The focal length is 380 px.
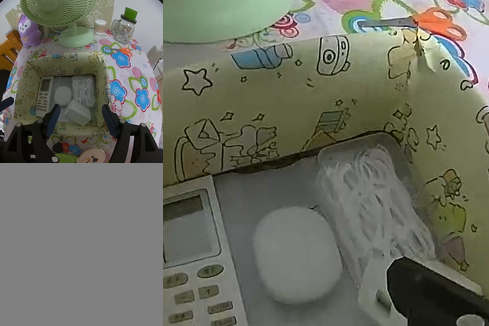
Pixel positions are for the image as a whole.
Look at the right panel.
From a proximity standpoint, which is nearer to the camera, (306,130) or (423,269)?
(423,269)

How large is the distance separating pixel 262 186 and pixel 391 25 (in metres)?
0.230

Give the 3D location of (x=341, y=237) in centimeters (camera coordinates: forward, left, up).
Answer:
(20.6, -0.9, -4.1)

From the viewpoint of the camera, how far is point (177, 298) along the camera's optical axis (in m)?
0.164

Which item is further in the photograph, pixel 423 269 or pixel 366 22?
pixel 366 22

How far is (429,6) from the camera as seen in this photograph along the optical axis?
1.309 feet

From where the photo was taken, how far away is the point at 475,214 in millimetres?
186

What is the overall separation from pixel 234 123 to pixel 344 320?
120 millimetres

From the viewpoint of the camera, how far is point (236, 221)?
0.213 m

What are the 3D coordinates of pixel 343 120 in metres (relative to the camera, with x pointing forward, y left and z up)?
(0.220, -0.011, 0.025)

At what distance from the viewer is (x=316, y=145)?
22.9cm

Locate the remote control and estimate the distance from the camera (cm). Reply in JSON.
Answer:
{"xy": [198, 293], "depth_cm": 16.7}

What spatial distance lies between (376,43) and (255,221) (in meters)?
0.122

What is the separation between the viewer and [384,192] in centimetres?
22.1

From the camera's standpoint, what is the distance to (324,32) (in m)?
0.333

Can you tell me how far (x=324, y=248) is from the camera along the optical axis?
19.9 cm

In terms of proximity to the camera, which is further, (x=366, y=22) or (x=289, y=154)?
(x=366, y=22)

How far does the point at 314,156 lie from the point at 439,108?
8.7 centimetres
